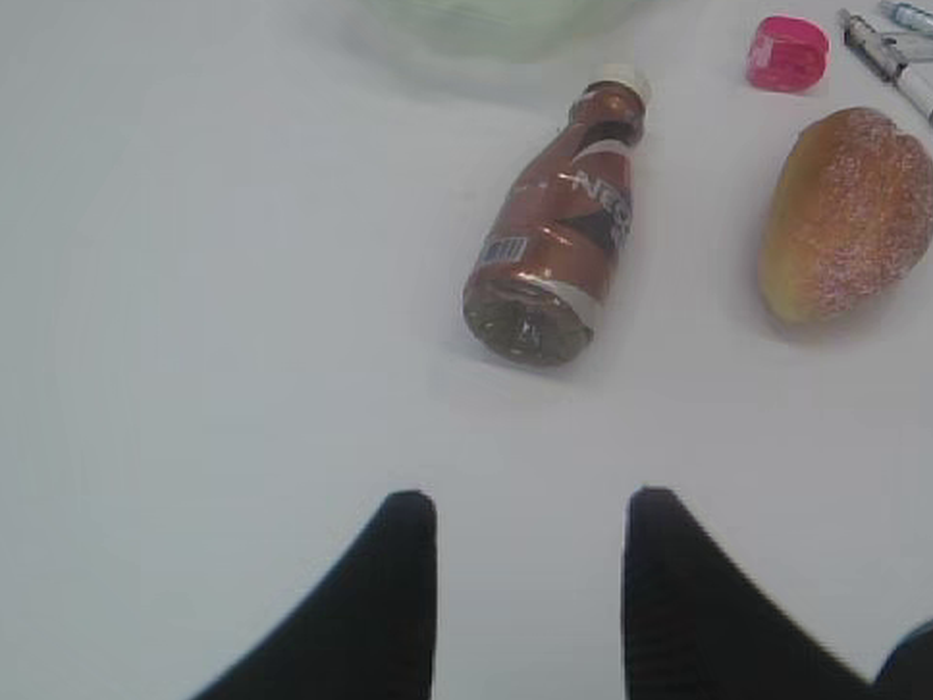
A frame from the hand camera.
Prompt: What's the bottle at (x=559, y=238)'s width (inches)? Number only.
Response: 2.2

